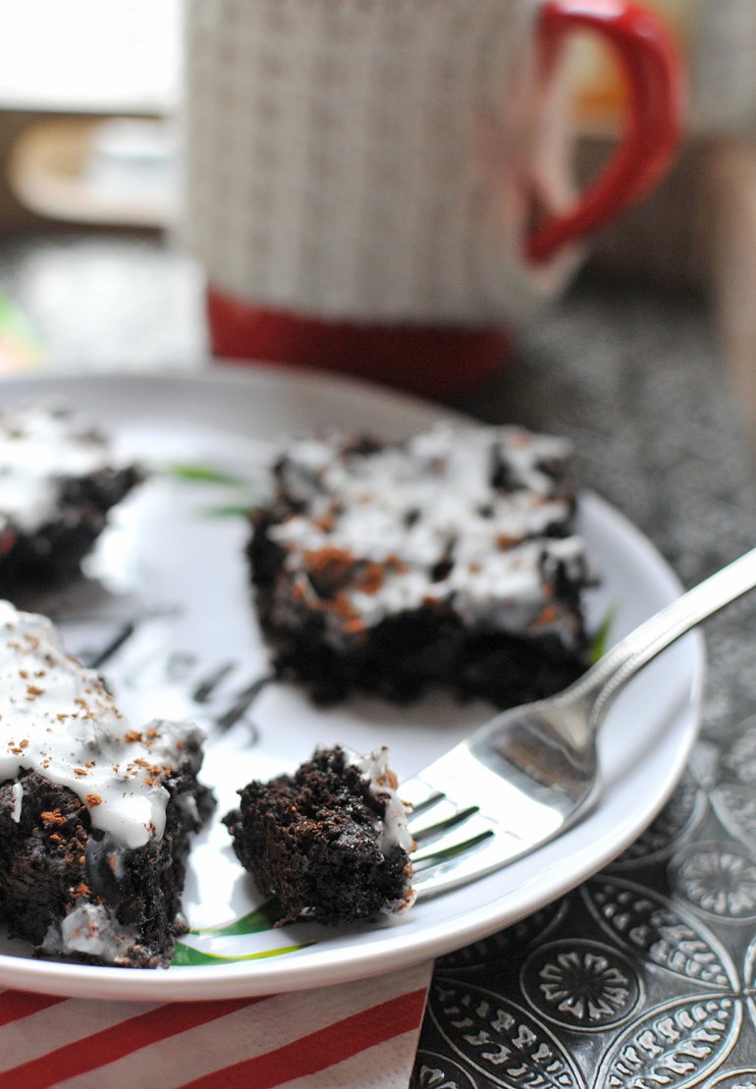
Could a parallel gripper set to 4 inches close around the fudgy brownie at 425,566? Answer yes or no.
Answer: yes
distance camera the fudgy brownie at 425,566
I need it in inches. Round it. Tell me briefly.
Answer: Approximately 11 inches.
